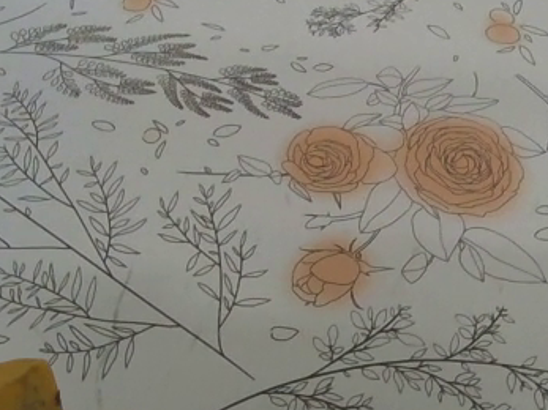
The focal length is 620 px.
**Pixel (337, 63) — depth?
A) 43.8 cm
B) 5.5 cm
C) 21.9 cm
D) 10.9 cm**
C

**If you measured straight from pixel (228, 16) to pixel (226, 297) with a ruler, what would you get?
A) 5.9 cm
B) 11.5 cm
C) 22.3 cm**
B

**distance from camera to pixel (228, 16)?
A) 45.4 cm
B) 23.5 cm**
B

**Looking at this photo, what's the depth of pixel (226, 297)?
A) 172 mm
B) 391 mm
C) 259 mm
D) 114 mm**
A

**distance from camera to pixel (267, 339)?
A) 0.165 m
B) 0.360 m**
A

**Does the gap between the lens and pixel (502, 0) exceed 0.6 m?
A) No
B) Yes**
A

